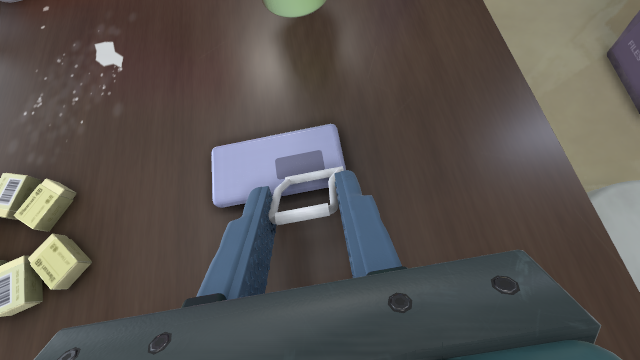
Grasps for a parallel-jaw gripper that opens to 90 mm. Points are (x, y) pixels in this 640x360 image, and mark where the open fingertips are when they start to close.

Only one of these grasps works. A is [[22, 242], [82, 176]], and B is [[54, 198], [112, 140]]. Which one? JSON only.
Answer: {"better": "A", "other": "finger_hits_object"}

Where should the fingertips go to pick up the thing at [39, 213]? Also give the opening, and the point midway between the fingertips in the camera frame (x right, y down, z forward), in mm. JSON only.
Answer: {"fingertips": [[35, 240], [65, 173]], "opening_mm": 49, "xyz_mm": [-191, 18, 199]}

